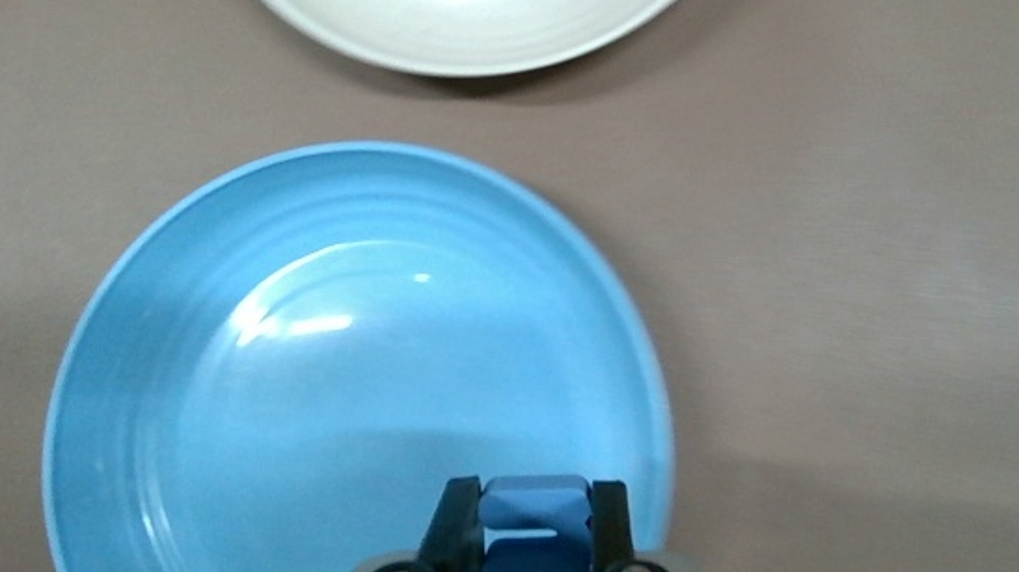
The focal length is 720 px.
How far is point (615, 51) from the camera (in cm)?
26.0
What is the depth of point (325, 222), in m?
0.25
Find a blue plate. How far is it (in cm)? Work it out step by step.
Pixel: (358, 325)
Endpoints: (45, 440), (635, 313)
Size in pixels = √((635 - 45)² + (440 - 313)²) = 604 px
Actual size ≈ 20.1 cm
Distance from the camera = focal length × actual size / size in pixels = 720 × 20.1 / 604 = 24.0 cm
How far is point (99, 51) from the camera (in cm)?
27.1
